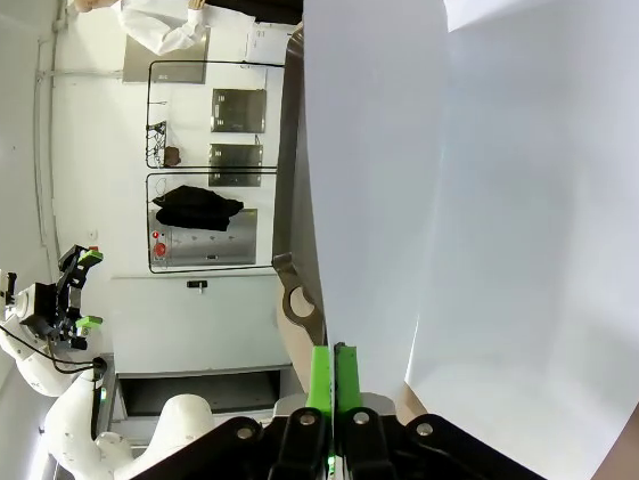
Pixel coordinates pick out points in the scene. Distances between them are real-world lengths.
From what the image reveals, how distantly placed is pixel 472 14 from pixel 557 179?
0.417 feet

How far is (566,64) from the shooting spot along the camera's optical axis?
0.16m

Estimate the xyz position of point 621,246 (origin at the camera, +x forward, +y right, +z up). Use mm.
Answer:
(140, 126, -3)

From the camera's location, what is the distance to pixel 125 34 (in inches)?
122.94

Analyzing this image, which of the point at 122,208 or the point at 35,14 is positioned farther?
the point at 122,208

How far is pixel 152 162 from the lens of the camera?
3.60 metres

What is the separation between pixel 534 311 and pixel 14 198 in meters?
3.72

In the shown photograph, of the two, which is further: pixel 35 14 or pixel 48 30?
pixel 48 30

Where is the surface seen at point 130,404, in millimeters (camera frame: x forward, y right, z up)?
(4411, -2326, -1999)

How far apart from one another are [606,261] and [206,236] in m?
4.07

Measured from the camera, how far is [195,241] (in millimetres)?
4021

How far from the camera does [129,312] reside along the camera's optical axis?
4.12 metres

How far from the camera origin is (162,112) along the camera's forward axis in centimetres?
344.6

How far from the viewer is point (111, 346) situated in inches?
165.64

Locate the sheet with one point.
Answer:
(375, 165)

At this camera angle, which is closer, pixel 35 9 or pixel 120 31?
pixel 35 9

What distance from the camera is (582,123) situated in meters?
0.16

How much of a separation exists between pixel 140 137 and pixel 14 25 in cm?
161.5
